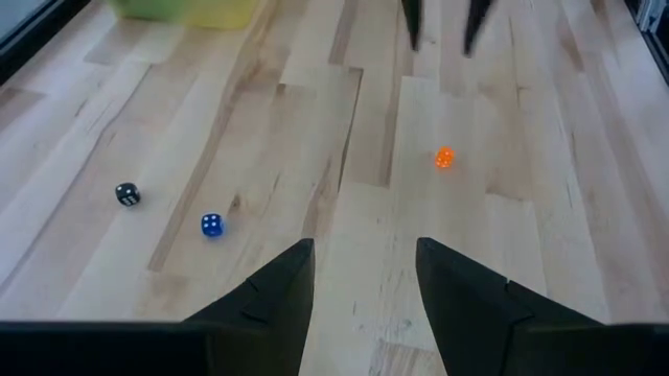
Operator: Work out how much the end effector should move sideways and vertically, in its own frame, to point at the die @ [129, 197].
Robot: 180mm to the left, 43mm down
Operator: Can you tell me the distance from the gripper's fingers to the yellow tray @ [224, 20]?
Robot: 391mm
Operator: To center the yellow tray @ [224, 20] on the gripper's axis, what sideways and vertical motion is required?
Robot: 145mm to the left, 110mm up
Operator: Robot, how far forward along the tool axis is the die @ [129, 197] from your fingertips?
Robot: 158mm
